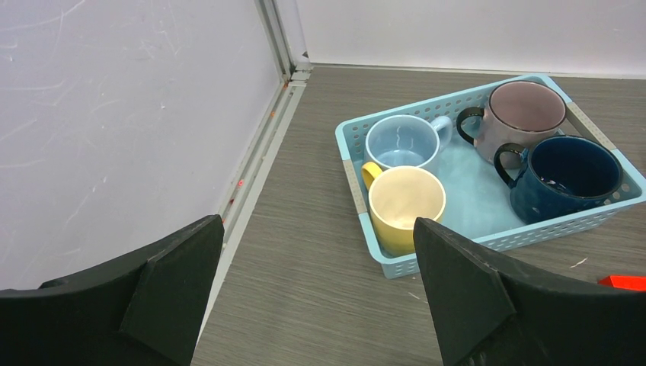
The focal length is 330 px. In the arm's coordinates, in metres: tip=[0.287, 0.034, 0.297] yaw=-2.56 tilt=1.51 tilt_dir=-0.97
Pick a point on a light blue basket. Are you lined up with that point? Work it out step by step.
Light blue basket: at (481, 217)
Where the gripper would land, going straight down: (357, 344)
Offset right in the picture ≈ 0.171 m
Offset up in the picture ≈ 0.145 m
Picture right, in the arm's axes = (cos(yaw), sin(yaw)) = (cos(-2.56), sin(-2.56)) = (-0.836, -0.549)
Picture up, in the arm's axes = (-sin(yaw), cos(yaw)) = (0.549, -0.836)
Move = offset right × picture right + offset up × picture up = 0.171 × (-0.836, -0.549) + 0.145 × (0.549, -0.836) = (-0.063, -0.215) m
Goal = tip + move = (0.287, 0.034) + (-0.063, -0.215) = (0.224, -0.181) m
Distance to move = √((-0.063)² + (-0.215)²) = 0.224 m
Lined up (within 0.02 m)? 0.224 ≥ 0.02, so no
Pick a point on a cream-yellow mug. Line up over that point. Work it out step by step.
Cream-yellow mug: at (407, 194)
Where the gripper would land, going straight down: (357, 344)
Offset right in the picture ≈ 0.071 m
Offset up in the picture ≈ 0.137 m
Picture right, in the arm's axes = (cos(yaw), sin(yaw)) = (cos(-2.56), sin(-2.56)) = (-0.836, -0.549)
Picture up, in the arm's axes = (-sin(yaw), cos(yaw)) = (0.549, -0.836)
Move = offset right × picture right + offset up × picture up = 0.071 × (-0.836, -0.549) + 0.137 × (0.549, -0.836) = (0.016, -0.154) m
Goal = tip + move = (0.287, 0.034) + (0.016, -0.154) = (0.303, -0.120) m
Distance to move = √(0.016² + (-0.154)²) = 0.155 m
Lined up to begin with (within 0.02 m)? 0.155 ≥ 0.02, so no
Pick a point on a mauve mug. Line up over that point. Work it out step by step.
Mauve mug: at (523, 113)
Where the gripper would land, going straight down: (357, 344)
Offset right in the picture ≈ 0.231 m
Offset up in the picture ≈ 0.243 m
Picture right, in the arm's axes = (cos(yaw), sin(yaw)) = (cos(-2.56), sin(-2.56)) = (-0.836, -0.549)
Picture up, in the arm's axes = (-sin(yaw), cos(yaw)) = (0.549, -0.836)
Move = offset right × picture right + offset up × picture up = 0.231 × (-0.836, -0.549) + 0.243 × (0.549, -0.836) = (-0.060, -0.330) m
Goal = tip + move = (0.287, 0.034) + (-0.060, -0.330) = (0.227, -0.296) m
Distance to move = √((-0.060)² + (-0.330)²) = 0.335 m
Lined up to begin with (within 0.02 m)? 0.335 ≥ 0.02, so no
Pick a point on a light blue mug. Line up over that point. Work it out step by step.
Light blue mug: at (407, 140)
Where the gripper would land, going straight down: (357, 344)
Offset right in the picture ≈ 0.086 m
Offset up in the picture ≈ 0.239 m
Picture right, in the arm's axes = (cos(yaw), sin(yaw)) = (cos(-2.56), sin(-2.56)) = (-0.836, -0.549)
Picture up, in the arm's axes = (-sin(yaw), cos(yaw)) = (0.549, -0.836)
Move = offset right × picture right + offset up × picture up = 0.086 × (-0.836, -0.549) + 0.239 × (0.549, -0.836) = (0.059, -0.247) m
Goal = tip + move = (0.287, 0.034) + (0.059, -0.247) = (0.346, -0.213) m
Distance to move = √(0.059² + (-0.247)²) = 0.254 m
Lined up to begin with (within 0.02 m)? 0.254 ≥ 0.02, so no
